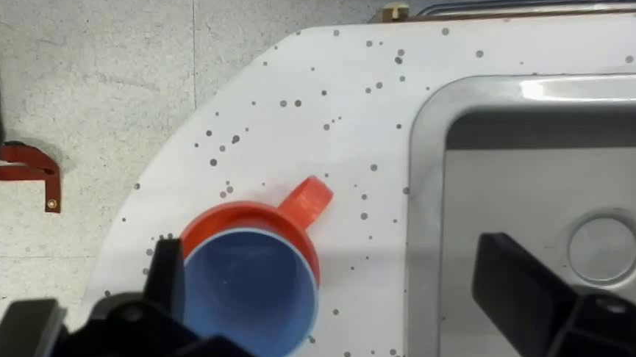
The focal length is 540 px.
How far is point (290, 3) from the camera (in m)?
0.771
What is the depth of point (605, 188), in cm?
28.7
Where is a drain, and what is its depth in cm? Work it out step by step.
Pixel: (604, 242)
Edge pixels: (578, 275), (628, 225)
Span in pixels = sqrt((628 - 578)**2 + (275 - 225)**2) = 71 px
Physical span ~ 3.7 cm
Depth = focal length * physical span / span in pixels = 540 * 3.7 / 71 = 28.1 cm
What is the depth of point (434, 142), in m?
0.240
